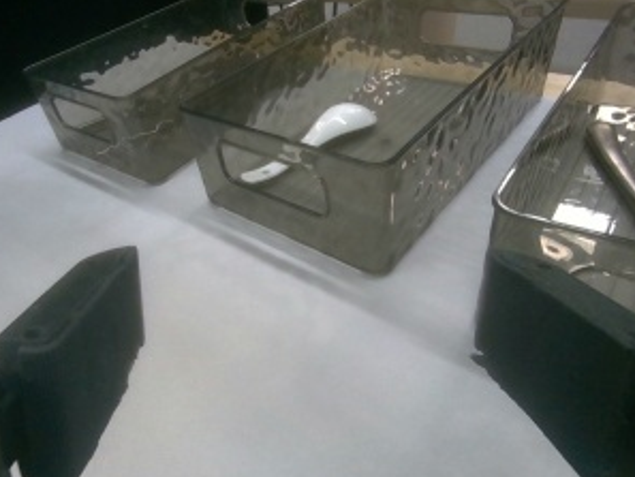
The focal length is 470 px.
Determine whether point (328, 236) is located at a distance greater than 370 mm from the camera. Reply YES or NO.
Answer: NO
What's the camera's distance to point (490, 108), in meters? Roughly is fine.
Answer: 0.31 m
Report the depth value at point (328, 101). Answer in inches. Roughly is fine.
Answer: 17 in
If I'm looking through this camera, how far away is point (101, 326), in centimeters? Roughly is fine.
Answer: 7 cm
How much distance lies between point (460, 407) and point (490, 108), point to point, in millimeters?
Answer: 192 mm
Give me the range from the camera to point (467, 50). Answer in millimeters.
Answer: 428 mm
